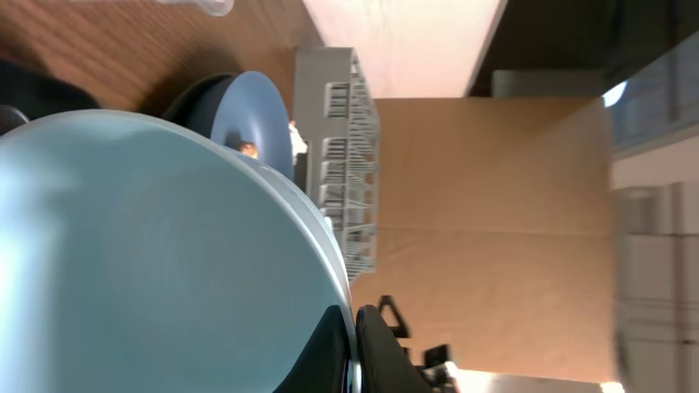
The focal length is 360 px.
Please tell me the depth of the bowl at 142,251 as seen from the camera. [mm] 128 millimeters
Range to the spot at pixel 222,258? [mm] 128 millimeters
Please tell me the depth of the spot at pixel 215,34 as seen from the camera. [mm] 374 millimeters
Along the viewing direction, how far away is the spot at pixel 299,158? [mm] 607 millimeters
In this picture, how far from the camera is the spot at pixel 232,280? [mm] 128 millimeters
